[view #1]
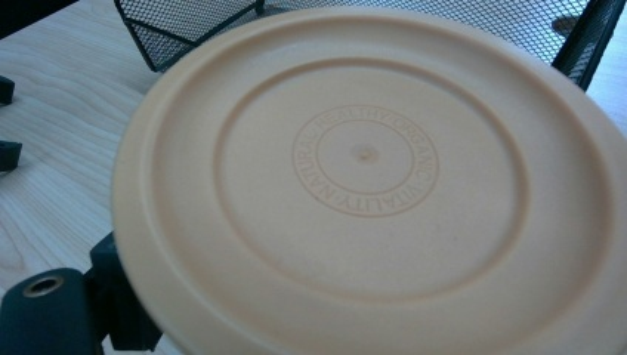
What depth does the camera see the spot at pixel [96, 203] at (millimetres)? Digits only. 220
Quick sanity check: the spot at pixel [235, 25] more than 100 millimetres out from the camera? yep
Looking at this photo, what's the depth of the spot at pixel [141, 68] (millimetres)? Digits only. 315
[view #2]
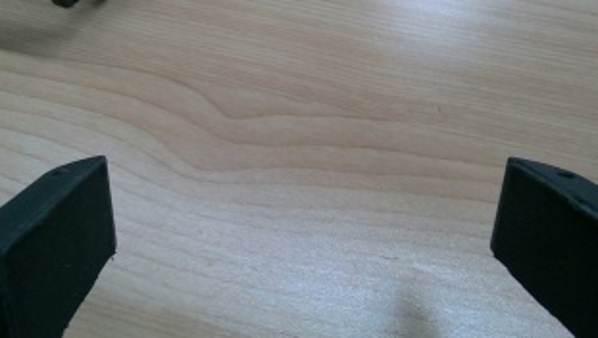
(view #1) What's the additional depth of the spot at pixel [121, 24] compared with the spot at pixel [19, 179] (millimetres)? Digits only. 137
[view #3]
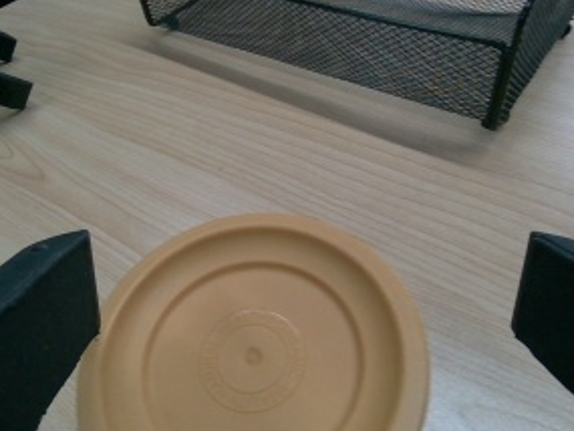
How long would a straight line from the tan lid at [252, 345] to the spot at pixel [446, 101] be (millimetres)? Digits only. 201
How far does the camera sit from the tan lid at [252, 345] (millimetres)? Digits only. 107
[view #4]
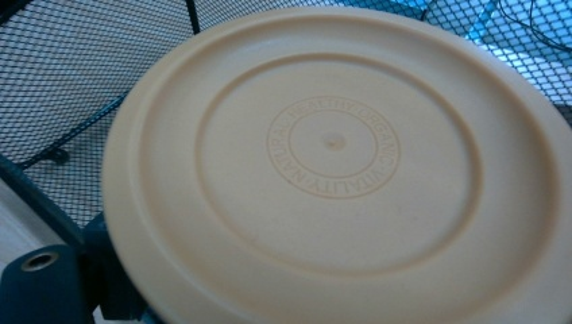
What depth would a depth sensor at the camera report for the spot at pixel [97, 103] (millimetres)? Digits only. 245
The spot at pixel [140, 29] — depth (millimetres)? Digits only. 310
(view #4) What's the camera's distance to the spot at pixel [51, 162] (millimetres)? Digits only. 207
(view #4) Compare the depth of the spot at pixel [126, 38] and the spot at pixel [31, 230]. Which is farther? spot at pixel [126, 38]
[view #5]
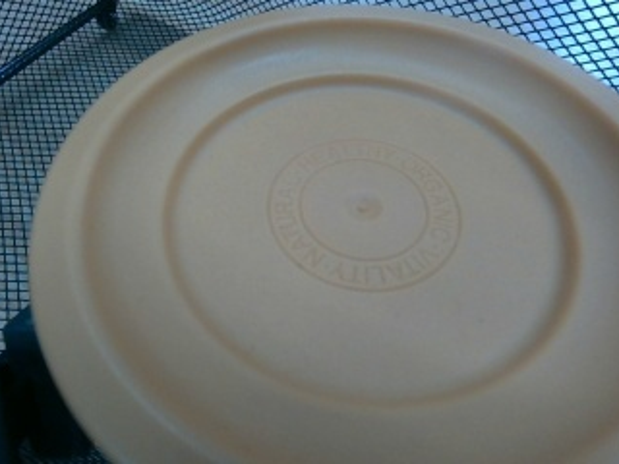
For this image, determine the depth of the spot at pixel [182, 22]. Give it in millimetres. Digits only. 228
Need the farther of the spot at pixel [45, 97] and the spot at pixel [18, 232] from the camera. spot at pixel [45, 97]
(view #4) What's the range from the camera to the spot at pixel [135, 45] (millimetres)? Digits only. 292
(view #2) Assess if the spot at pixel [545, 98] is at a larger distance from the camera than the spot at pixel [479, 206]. yep
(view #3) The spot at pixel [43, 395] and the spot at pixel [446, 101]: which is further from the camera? spot at pixel [446, 101]
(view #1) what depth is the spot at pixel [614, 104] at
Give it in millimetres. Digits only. 239
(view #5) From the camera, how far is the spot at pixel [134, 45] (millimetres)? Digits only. 219
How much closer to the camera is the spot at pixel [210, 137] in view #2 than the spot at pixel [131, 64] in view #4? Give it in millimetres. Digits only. 122
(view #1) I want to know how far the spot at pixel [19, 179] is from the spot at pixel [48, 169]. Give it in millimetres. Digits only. 20
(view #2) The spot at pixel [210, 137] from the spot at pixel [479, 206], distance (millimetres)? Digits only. 96
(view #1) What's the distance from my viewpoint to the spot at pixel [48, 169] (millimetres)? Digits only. 243
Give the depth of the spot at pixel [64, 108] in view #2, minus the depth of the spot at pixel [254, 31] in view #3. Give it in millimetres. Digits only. -149
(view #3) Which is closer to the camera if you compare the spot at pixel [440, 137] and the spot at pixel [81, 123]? spot at pixel [440, 137]
